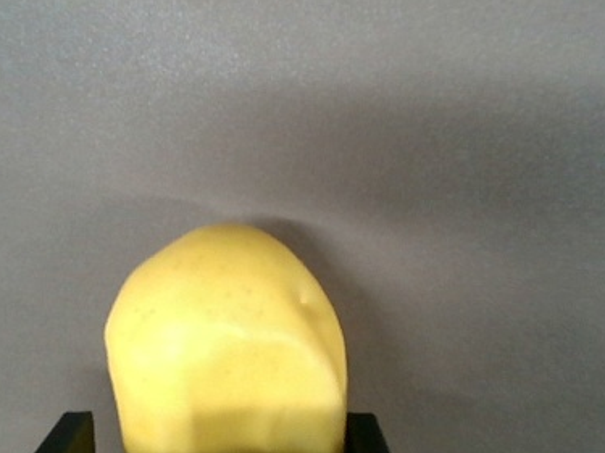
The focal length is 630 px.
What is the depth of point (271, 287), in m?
0.125
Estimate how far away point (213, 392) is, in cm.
12.2
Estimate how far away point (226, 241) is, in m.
0.132
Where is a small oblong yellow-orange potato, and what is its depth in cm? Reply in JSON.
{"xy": [226, 353], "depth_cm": 12.1}
